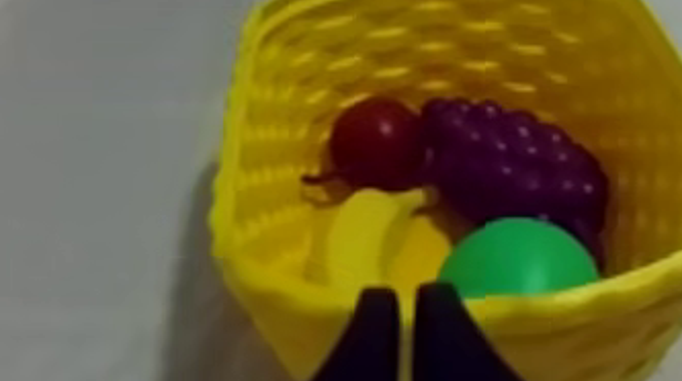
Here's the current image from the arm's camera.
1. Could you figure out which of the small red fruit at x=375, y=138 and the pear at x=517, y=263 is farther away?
The small red fruit.
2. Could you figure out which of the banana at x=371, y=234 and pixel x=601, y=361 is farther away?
The banana at x=371, y=234.
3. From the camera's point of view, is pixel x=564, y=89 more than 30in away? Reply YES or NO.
NO.
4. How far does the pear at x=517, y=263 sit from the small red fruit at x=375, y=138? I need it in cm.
12.1cm.
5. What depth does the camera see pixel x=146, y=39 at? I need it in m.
0.594m.
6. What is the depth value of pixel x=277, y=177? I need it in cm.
36.5cm.
